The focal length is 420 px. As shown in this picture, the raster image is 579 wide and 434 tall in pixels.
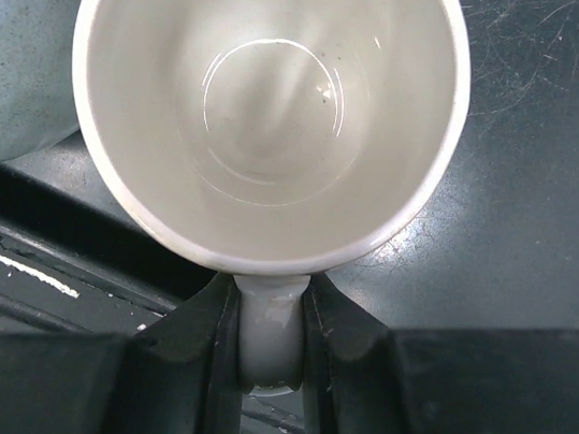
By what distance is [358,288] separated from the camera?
0.182m

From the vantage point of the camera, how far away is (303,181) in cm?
14.4

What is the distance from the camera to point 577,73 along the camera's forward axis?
0.552ft

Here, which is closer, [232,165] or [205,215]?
[205,215]

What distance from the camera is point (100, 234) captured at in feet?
0.561

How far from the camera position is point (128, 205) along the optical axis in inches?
3.43

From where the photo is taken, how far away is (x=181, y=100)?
12.7 centimetres

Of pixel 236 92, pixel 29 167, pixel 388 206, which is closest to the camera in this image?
pixel 388 206

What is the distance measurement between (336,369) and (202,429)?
2.6 centimetres

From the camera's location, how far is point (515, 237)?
18.0 cm

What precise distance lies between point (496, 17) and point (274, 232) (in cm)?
12.7

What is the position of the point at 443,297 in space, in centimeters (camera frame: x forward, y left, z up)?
(18.4, -6.6, -3.5)

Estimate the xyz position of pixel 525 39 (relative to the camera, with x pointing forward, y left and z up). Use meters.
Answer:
(0.165, -0.092, 0.069)

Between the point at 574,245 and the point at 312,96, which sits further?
the point at 574,245

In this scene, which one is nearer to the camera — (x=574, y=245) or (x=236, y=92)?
(x=236, y=92)

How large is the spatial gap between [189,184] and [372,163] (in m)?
0.052

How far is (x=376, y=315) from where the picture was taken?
7.28 inches

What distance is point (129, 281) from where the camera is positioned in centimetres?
15.9

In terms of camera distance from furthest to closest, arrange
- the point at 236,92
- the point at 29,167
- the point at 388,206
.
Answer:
the point at 29,167
the point at 236,92
the point at 388,206

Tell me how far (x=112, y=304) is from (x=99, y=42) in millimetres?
126

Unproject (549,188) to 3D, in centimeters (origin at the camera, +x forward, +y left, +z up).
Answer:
(17.7, -10.8, 1.2)
